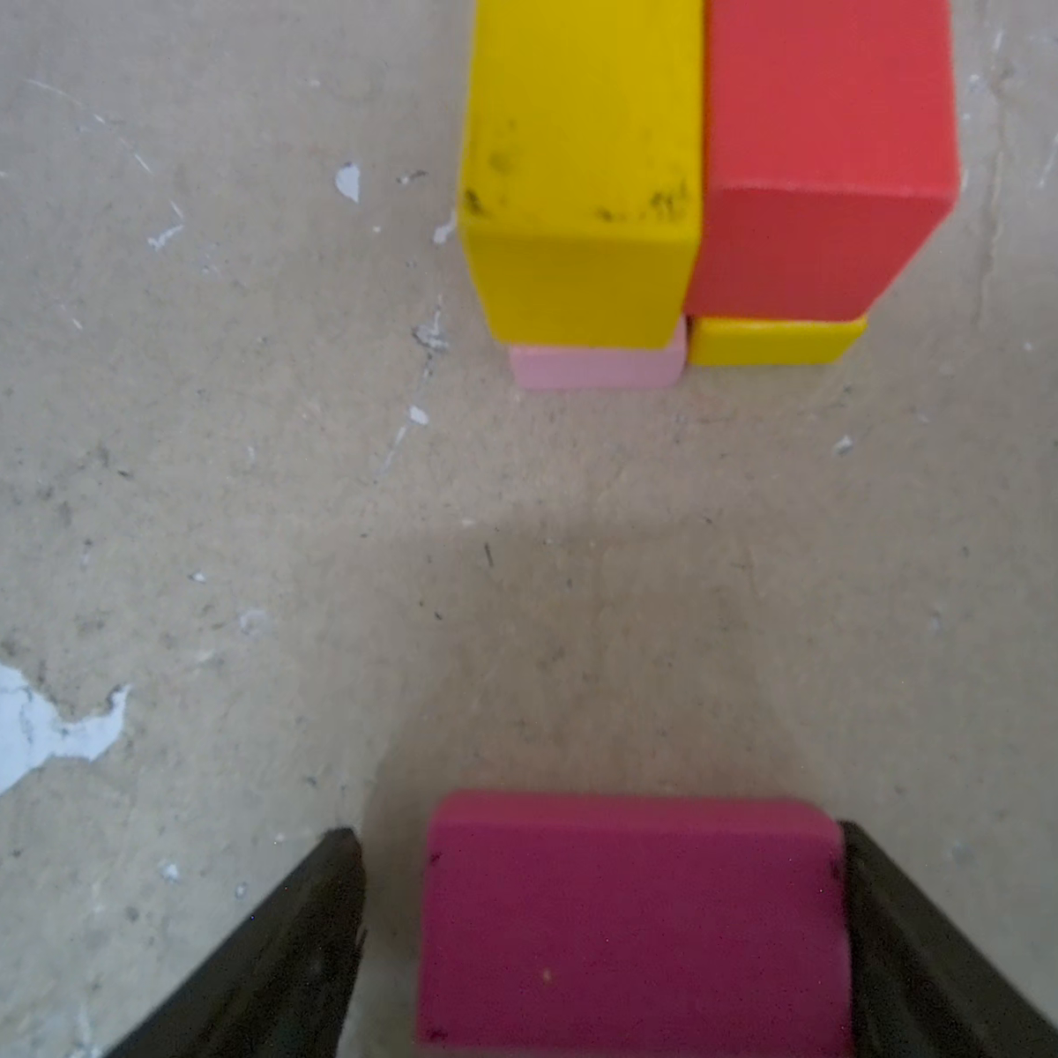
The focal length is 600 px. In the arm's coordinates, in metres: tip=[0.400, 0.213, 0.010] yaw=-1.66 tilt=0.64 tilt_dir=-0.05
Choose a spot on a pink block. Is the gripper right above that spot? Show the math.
Pink block: at (632, 923)
Going straight down, the gripper lands at: (581, 865)
Offset right in the image ≈ 0.008 m
Offset up in the image ≈ -0.002 m
Image right, in the arm's axes = (cos(yaw), sin(yaw)) = (cos(-1.66), sin(-1.66)) = (-0.089, -0.996)
Image up, in the arm's axes = (-sin(yaw), cos(yaw)) = (0.996, -0.089)
Move = offset right * image right + offset up * image up = 0.008 * (-0.089, -0.996) + (-0.002) * (0.996, -0.089) = (-0.003, -0.008) m
Target = tip + move = (0.400, 0.213) + (-0.003, -0.008) = (0.397, 0.205) m
Length of the move = sqrt((-0.003)^2 + (-0.008)^2) = 0.009 m
Lined up (within 0.02 m)? 0.009 < 0.02, so yes
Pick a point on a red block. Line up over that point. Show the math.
Red block: at (832, 145)
Going straight down, the gripper lands at: (581, 865)
Offset right in the image ≈ 0.031 m
Offset up in the image ≈ 0.084 m
Image right, in the arm's axes = (cos(yaw), sin(yaw)) = (cos(-1.66), sin(-1.66)) = (-0.089, -0.996)
Image up, in the arm's axes = (-sin(yaw), cos(yaw)) = (0.996, -0.089)
Move = offset right * image right + offset up * image up = 0.031 * (-0.089, -0.996) + 0.084 * (0.996, -0.089) = (0.081, -0.038) m
Target = tip + move = (0.400, 0.213) + (0.081, -0.038) = (0.481, 0.175) m
Length of the move = sqrt(0.081^2 + (-0.038)^2) = 0.089 m
Lined up before the move (within 0.02 m)? 0.089 >= 0.02, so no
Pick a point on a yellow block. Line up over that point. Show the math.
Yellow block: at (580, 163)
Going straight down, the gripper lands at: (581, 865)
Offset right in the image ≈ 0.002 m
Offset up in the image ≈ 0.082 m
Image right, in the arm's axes = (cos(yaw), sin(yaw)) = (cos(-1.66), sin(-1.66)) = (-0.089, -0.996)
Image up, in the arm's axes = (-sin(yaw), cos(yaw)) = (0.996, -0.089)
Move = offset right * image right + offset up * image up = 0.002 * (-0.089, -0.996) + 0.082 * (0.996, -0.089) = (0.081, -0.009) m
Target = tip + move = (0.400, 0.213) + (0.081, -0.009) = (0.481, 0.204) m
Length of the move = sqrt(0.081^2 + (-0.009)^2) = 0.081 m
Lined up before the move (within 0.02 m)? 0.081 >= 0.02, so no
